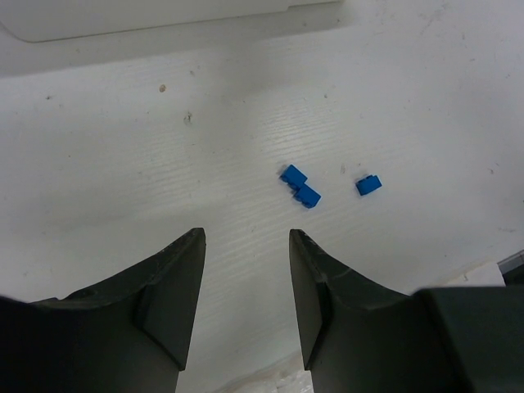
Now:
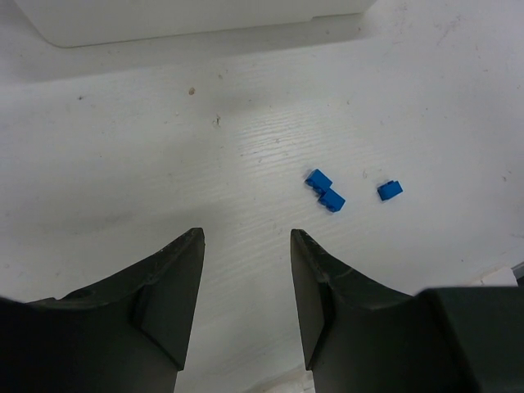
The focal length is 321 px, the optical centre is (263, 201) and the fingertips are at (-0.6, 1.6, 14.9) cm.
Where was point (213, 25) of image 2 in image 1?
[183, 19]
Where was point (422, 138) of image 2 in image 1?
[403, 131]
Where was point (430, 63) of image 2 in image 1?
[413, 54]
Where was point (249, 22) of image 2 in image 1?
[221, 15]
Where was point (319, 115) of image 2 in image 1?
[295, 109]
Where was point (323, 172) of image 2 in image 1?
[297, 167]
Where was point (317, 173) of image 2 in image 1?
[291, 169]
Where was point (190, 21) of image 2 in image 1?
[158, 15]
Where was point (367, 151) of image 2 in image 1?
[345, 146]
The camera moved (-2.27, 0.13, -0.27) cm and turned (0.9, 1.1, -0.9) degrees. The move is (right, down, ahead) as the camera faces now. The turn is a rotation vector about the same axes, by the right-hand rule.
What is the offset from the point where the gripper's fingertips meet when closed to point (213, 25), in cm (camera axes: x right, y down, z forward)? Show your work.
Same point in image 1: (183, 19)
Lens distortion: small
Without the rotation = (183, 19) rotated by (-0.9, -1.1, 0.9) degrees = (180, 23)
Parallax in x = 180 − 213 = -33 px
Pixels from centre = 180 − 263 = -83 px
Depth = (focal length × move right − pixels from centre × move ahead) / parallax = (321 × (-2.27) − (-83) × (-0.27)) / (-33) = (-728.67 − 22.41) / (-33) = -751.08 / (-33) = 22.8 cm
Right of the camera = (x − centre x) × depth / focal length = (213 − 263) × 22.8 / 321 = -3.6 cm
Down from the camera = (y − centre y) × depth / focal length = (25 − 201) × 22.8 / 321 = -12.5 cm
Offset = (right, down, depth) − fingertips = (-3.6, -12.5, 22.8) − (-0.6, 1.6, 14.9) = (-3.0, -14.1, 7.9) cm
Between the fingers? no
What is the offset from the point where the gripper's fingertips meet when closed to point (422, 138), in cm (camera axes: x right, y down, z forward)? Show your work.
Same point in image 1: (403, 131)
Lens distortion: small
Without the rotation = (403, 131) rotated by (-0.9, -1.1, 0.9) degrees = (396, 139)
Parallax in x = 396 − 422 = -26 px
Pixels from centre = 396 − 263 = 133 px
Depth = (focal length × move right − pixels from centre × move ahead) / parallax = (321 × (-2.27) − 133 × (-0.27)) / (-26) = (-728.67 − (-35.91)) / (-26) = -692.76 / (-26) = 26.6 cm
Right of the camera = (x − centre x) × depth / focal length = (422 − 263) × 26.6 / 321 = 13.2 cm
Down from the camera = (y − centre y) × depth / focal length = (138 − 201) × 26.6 / 321 = -5.2 cm
Offset = (right, down, depth) − fingertips = (13.2, -5.2, 26.6) − (-0.6, 1.6, 14.9) = (13.8, -6.8, 11.7) cm
Between the fingers? no
